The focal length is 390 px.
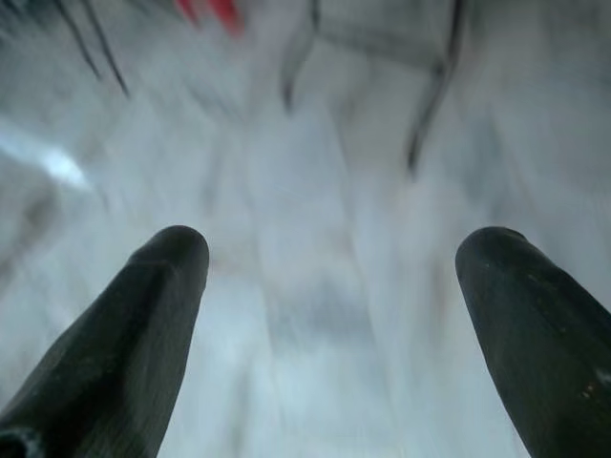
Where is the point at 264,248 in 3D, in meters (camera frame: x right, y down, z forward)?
(-0.105, 0.053, 0.988)

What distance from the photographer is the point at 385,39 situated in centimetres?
98.2

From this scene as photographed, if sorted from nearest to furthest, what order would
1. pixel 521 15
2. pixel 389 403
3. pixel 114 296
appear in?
pixel 114 296
pixel 389 403
pixel 521 15

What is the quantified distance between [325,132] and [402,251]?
38.9cm

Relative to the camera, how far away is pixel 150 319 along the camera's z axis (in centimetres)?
6.6

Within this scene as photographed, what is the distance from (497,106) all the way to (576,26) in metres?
0.24

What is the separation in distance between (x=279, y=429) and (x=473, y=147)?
0.73 metres

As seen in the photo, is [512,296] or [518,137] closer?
[512,296]

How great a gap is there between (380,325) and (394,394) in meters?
0.13

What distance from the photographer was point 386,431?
0.69 meters

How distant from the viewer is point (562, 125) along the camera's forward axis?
794mm

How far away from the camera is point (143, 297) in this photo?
0.07 m

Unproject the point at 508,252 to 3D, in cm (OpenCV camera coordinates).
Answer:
(4.5, 0.5, 8.4)

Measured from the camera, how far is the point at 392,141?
87.8cm

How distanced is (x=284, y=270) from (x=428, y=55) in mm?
616

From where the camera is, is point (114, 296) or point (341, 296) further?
point (341, 296)

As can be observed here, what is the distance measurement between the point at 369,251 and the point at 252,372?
390 mm

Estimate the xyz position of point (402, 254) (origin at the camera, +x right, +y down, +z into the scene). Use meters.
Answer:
(0.201, 0.055, 0.797)

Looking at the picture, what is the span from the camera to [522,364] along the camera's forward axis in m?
0.07

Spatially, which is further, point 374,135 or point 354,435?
point 374,135

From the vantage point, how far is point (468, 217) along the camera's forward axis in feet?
2.55

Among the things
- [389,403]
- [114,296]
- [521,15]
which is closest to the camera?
[114,296]

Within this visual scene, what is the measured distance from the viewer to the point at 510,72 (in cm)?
83.2
